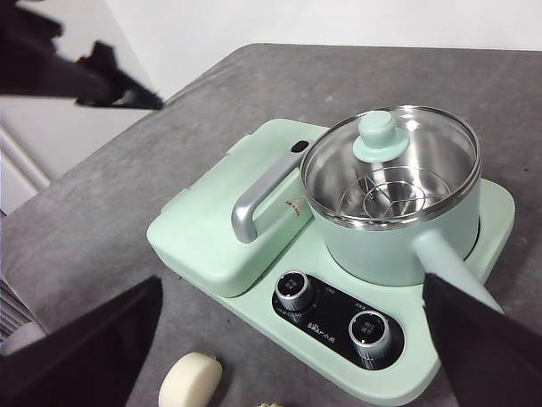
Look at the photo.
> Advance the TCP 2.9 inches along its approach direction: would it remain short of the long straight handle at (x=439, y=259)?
Yes.
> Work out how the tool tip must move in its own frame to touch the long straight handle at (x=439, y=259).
Right: 4.3 inches, down: 3.4 inches, forward: 6.3 inches.
